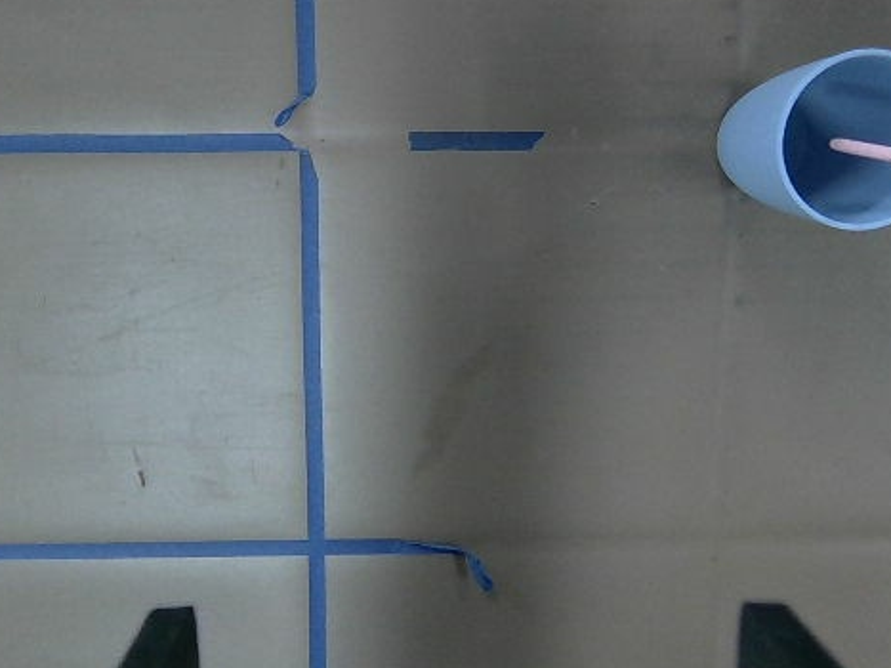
finger-to-pink chopstick gap:
34 centimetres.
